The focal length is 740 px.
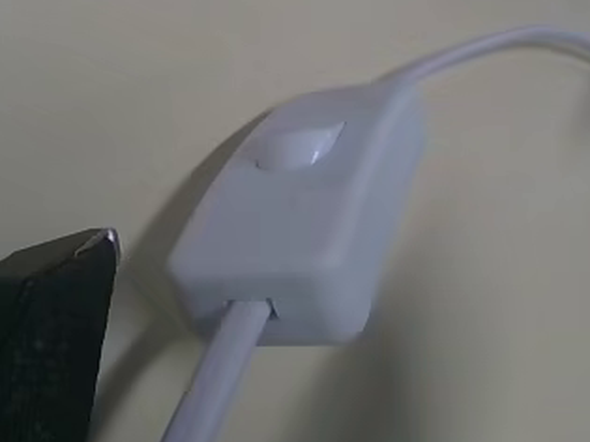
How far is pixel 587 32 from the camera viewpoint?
0.793 ft

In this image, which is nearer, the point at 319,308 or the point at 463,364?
the point at 319,308

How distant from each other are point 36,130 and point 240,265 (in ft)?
0.137

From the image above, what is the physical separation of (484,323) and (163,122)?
72 mm

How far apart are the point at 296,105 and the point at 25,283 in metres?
0.064

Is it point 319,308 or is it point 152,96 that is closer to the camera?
point 319,308

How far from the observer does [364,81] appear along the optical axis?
159 mm

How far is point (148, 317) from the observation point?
0.361 ft

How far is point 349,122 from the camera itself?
0.117 metres

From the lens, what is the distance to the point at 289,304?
9.6 cm

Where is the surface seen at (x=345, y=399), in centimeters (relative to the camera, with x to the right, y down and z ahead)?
(0.8, 2.9, 12.2)

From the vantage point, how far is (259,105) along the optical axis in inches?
5.54

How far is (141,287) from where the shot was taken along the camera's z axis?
4.40 inches

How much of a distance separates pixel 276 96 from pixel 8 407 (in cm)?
8.9

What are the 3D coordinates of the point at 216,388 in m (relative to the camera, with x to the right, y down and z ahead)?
(-0.009, 0.019, 0.084)

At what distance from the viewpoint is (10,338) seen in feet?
0.225

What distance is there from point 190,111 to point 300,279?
0.050 m

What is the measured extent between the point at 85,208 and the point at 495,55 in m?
0.131

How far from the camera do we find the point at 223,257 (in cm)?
9.8

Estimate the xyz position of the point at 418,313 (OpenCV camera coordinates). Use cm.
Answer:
(2.3, 1.7, 13.8)

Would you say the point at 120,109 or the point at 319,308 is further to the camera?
the point at 120,109
